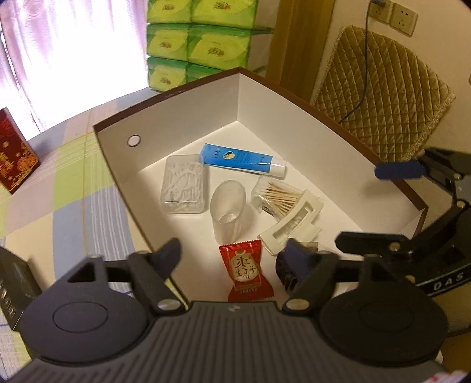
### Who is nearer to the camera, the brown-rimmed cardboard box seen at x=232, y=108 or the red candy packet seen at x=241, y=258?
red candy packet

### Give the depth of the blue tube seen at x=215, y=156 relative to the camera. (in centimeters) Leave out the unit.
34.5

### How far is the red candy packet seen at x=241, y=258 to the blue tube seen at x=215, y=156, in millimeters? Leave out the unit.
171

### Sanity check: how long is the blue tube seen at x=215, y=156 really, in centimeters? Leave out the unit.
13.7

